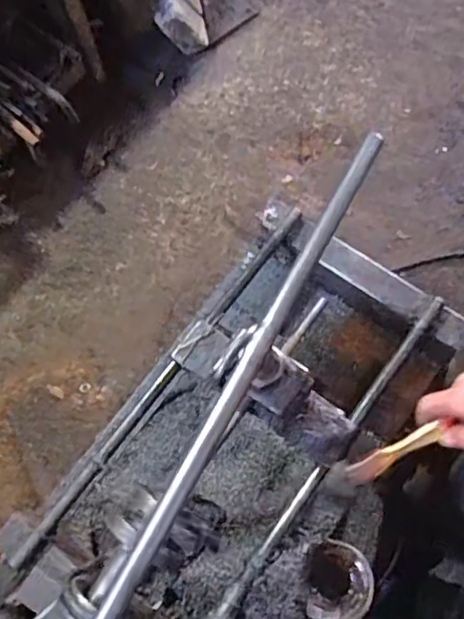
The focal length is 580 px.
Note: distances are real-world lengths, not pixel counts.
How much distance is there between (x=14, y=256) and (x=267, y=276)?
997mm

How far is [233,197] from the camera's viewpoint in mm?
1572

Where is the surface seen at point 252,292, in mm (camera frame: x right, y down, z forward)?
(28, -23, 775)

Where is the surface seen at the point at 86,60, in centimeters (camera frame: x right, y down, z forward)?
(-37.3, -63.7, 151.1)

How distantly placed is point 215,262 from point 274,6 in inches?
33.94

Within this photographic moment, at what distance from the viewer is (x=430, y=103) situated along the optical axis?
162.9 cm

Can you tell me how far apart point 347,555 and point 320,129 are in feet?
4.091

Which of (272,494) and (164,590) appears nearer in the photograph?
(164,590)

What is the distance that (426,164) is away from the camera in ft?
5.055

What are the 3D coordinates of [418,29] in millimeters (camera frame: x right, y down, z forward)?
(548, -820, 1700)

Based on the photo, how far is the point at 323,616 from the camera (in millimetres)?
615

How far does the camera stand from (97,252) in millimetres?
1535

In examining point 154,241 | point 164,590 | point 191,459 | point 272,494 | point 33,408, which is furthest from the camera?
point 154,241

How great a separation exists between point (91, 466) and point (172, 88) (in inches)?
52.10

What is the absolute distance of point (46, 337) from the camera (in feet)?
4.756

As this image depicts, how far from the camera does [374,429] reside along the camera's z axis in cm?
72.4

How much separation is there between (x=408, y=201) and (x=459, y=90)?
1.361 ft

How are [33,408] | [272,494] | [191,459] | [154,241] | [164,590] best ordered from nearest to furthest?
[191,459] < [164,590] < [272,494] < [33,408] < [154,241]

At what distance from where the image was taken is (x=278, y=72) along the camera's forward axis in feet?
5.553

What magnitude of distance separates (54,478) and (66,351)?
304 millimetres

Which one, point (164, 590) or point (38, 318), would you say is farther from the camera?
point (38, 318)

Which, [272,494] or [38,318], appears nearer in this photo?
[272,494]

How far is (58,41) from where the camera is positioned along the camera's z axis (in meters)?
1.470
